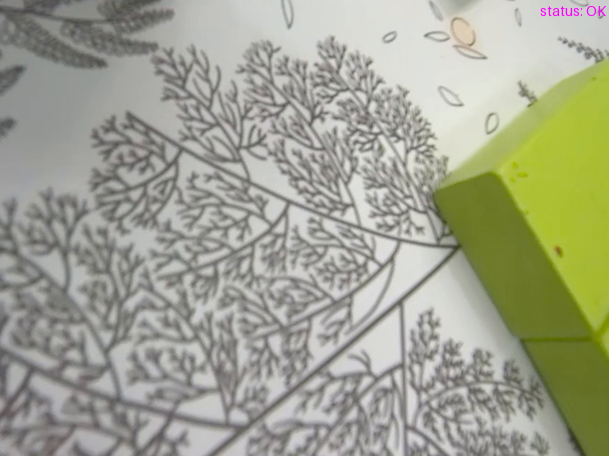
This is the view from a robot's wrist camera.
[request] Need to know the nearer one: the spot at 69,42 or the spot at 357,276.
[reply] the spot at 69,42
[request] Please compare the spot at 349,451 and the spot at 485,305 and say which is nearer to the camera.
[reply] the spot at 349,451
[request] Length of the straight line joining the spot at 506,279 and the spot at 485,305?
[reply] 0.3 inches
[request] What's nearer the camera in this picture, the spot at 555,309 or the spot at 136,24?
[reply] the spot at 136,24
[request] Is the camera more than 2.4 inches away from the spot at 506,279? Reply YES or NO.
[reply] YES
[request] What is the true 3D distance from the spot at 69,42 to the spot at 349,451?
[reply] 2.8 inches
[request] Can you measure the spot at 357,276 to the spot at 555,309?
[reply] 1.4 inches
